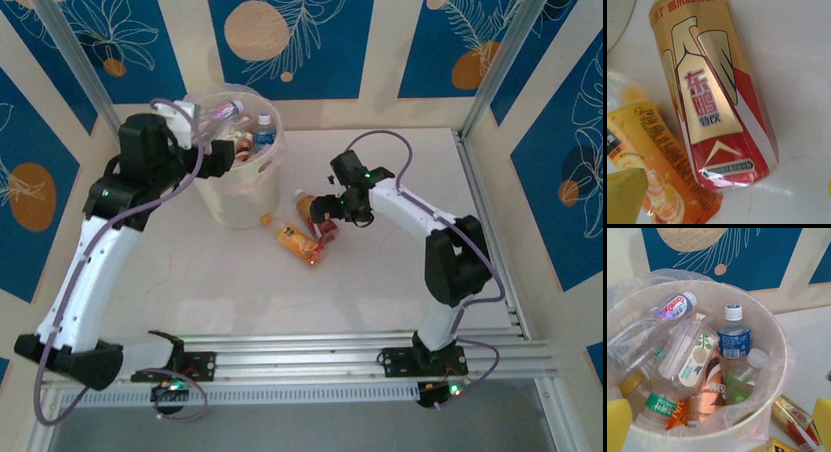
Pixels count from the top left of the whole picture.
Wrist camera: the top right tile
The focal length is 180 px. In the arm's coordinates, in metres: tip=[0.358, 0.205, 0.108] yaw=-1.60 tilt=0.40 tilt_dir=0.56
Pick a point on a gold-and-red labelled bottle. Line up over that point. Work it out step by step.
Gold-and-red labelled bottle: pixel (713, 107)
Going straight down, the gripper lands at: (746, 159)
Gap right in the picture ≈ -0.022 m
Gap up in the picture ≈ 0.033 m
Picture right, in the arm's axes = (cos(yaw), sin(yaw)) = (cos(-1.60), sin(-1.60)) = (-0.029, -1.000)
Picture up, in the arm's axes = (-sin(yaw), cos(yaw)) = (1.000, -0.029)
Move = gap right × picture right + gap up × picture up = -0.022 × (-0.029, -1.000) + 0.033 × (1.000, -0.029) = (0.034, 0.021) m
Goal = tip + move = (0.358, 0.205) + (0.034, 0.021) = (0.392, 0.226) m
Length of the move = √(0.034² + 0.021²) = 0.040 m
Lined up to begin with (within 0.02 m)? 0.040 ≥ 0.02, so no
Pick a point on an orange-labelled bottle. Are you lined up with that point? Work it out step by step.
Orange-labelled bottle: pixel (638, 140)
Going straight down, the gripper lands at: (746, 159)
Gap right in the picture ≈ -0.094 m
Gap up in the picture ≈ 0.002 m
Picture right, in the arm's axes = (cos(yaw), sin(yaw)) = (cos(-1.60), sin(-1.60)) = (-0.029, -1.000)
Picture up, in the arm's axes = (-sin(yaw), cos(yaw)) = (1.000, -0.029)
Move = gap right × picture right + gap up × picture up = -0.094 × (-0.029, -1.000) + 0.002 × (1.000, -0.029) = (0.005, 0.094) m
Goal = tip + move = (0.358, 0.205) + (0.005, 0.094) = (0.363, 0.299) m
Length of the move = √(0.005² + 0.094²) = 0.094 m
Lined up (within 0.02 m)? 0.094 ≥ 0.02, so no
